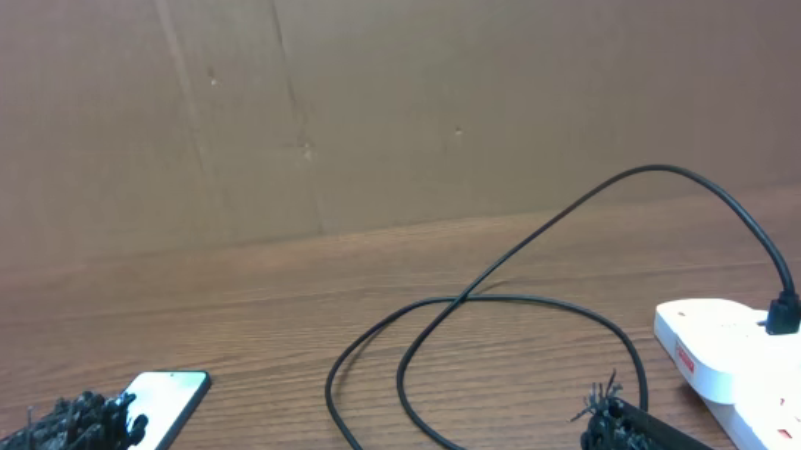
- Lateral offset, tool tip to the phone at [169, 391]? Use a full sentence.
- The lateral move that lines the hand up with the phone at [169, 391] is 0.164 m left.
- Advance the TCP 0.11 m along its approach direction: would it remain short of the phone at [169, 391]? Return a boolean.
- True
